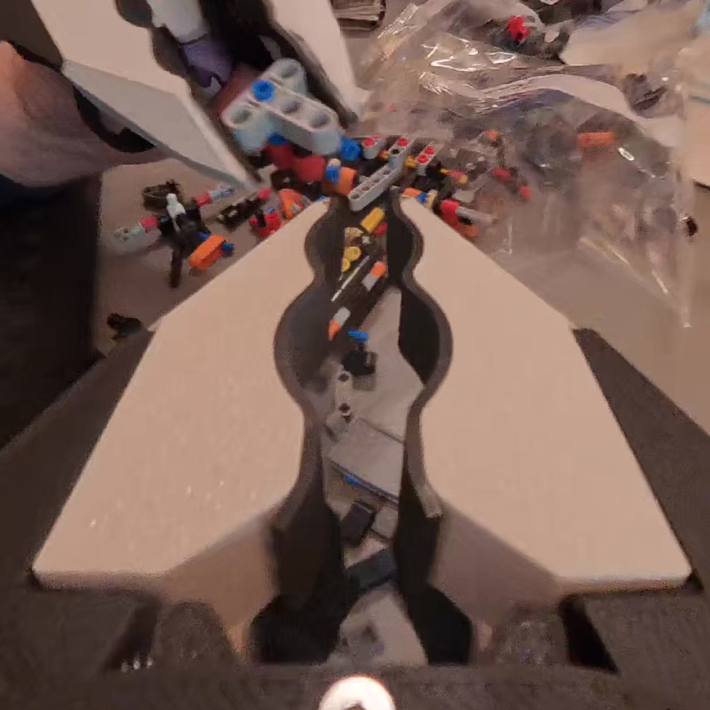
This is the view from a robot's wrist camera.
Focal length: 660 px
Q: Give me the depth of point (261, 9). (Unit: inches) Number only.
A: 6.0
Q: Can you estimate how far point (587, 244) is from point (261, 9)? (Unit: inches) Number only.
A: 5.7
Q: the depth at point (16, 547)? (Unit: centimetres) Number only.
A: 6.9
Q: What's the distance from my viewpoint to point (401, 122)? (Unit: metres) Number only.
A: 0.346
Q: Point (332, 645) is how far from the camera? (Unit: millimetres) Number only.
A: 225
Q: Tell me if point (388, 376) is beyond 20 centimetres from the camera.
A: yes
